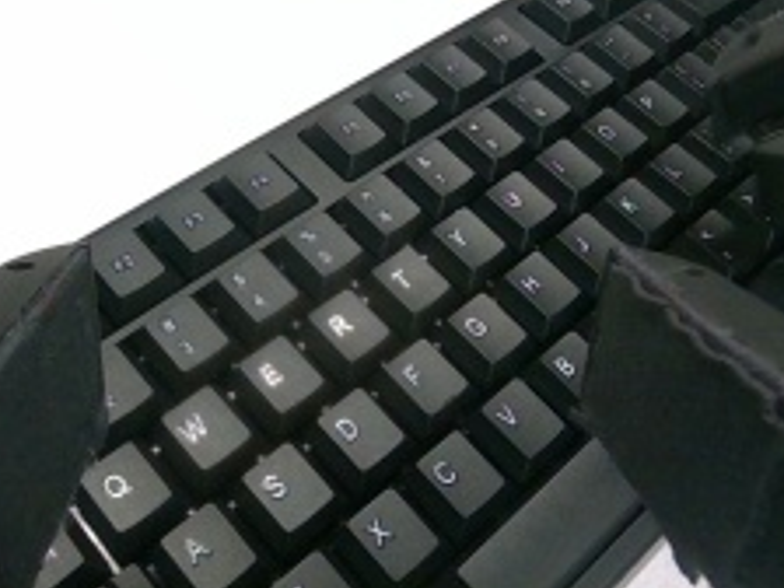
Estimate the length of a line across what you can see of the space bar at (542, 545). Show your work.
Real size ≈ 1.6 cm
Edge pixels: (512, 516), (572, 575)
Size in pixels = √((572 − 512)² + (575 − 516)²) = 84 px
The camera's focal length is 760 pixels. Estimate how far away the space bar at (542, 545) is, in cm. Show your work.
Depth = focal length × real size ÷ size in pixels = 760 × 1.6 ÷ 84 = 14.5 cm
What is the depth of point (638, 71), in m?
0.209
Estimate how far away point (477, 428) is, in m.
0.156
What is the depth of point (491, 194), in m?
0.182
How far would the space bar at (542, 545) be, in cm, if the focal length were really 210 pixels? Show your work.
Depth = focal length × real size ÷ size in pixels = 210 × 1.6 ÷ 84 = 4.0 cm
